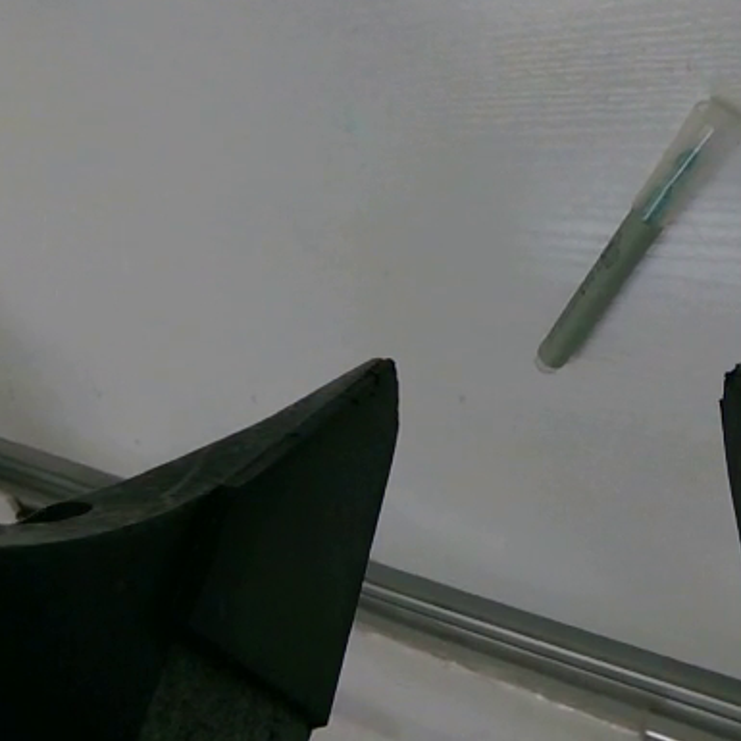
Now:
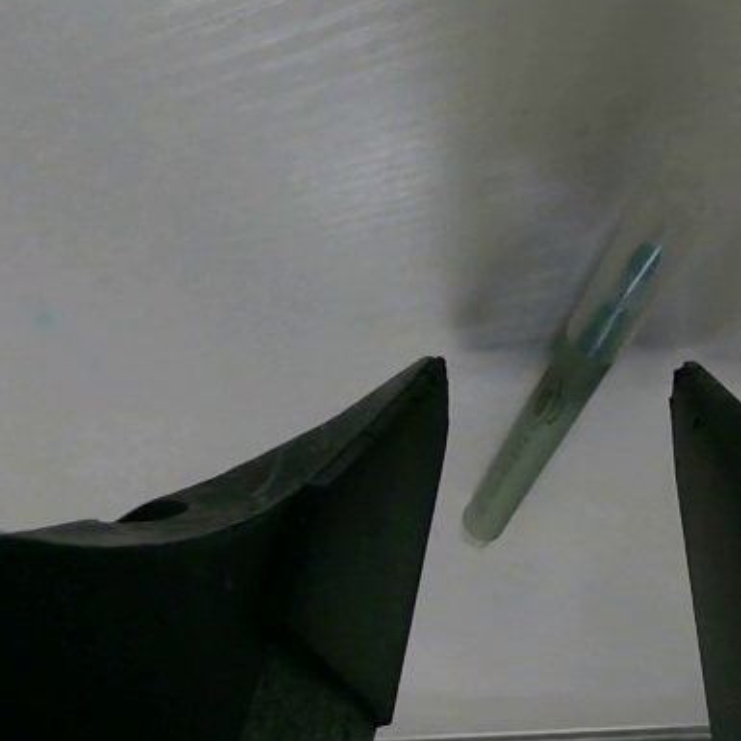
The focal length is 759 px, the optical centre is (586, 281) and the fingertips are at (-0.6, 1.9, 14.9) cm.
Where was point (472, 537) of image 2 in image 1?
[542, 364]
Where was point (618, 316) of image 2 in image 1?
[665, 195]
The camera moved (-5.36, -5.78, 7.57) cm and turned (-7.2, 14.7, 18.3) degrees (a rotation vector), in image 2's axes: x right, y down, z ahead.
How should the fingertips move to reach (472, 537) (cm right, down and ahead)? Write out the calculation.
Match in image 1: (542, 364)
Lens distortion: small
Corrected for the turn = (542, 364) rotated by (7.2, -14.7, -18.3) degrees = (358, 313)
Shift in y = 313 - 537 = -224 px
Pixels from centre = 313 - 281 = 32 px
Depth = (focal length * move down - pixels from centre * move ahead) / shift = (759 * (-5.78) - 32 * 7.57) / (-224) = (-4387.02 - 242.24) / (-224) = -4629.26 / (-224) = 20.7 cm
Right of the camera = (x - centre x) * depth / focal length = (472 - 586) * 20.7 / 759 = -3.1 cm
Down from the camera = (y - centre y) * depth / focal length = (537 - 281) * 20.7 / 759 = 7.0 cm
From the fingertips = (right, down, depth) - fingertips = (-3.1, 7.0, 20.7) - (-0.6, 1.9, 14.9) = (-2.5, 5.1, 5.8) cm
Is that point where the fingertips would close? no
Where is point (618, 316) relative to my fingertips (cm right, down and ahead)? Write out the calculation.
Match in image 1: (665, 195)
Lens distortion: small
Corrected for the turn = (665, 195) rotated by (7.2, -14.7, -18.3) degrees = (424, 106)
Shift in y = 106 - 316 = -210 px
Pixels from centre = 106 - 281 = -175 px
Depth = (focal length * move down - pixels from centre * move ahead) / shift = (759 * (-5.78) - (-175) * 7.57) / (-210) = (-4387.02 - (-1324.75)) / (-210) = -3062.27 / (-210) = 14.6 cm
Right of the camera = (x - centre x) * depth / focal length = (618 - 586) * 14.6 / 759 = 0.6 cm
Down from the camera = (y - centre y) * depth / focal length = (316 - 281) * 14.6 / 759 = 0.7 cm
From the fingertips = (right, down, depth) - fingertips = (0.6, 0.7, 14.6) - (-0.6, 1.9, 14.9) = (1.2, -1.2, -0.3) cm
Is that point where the fingertips would close? maybe
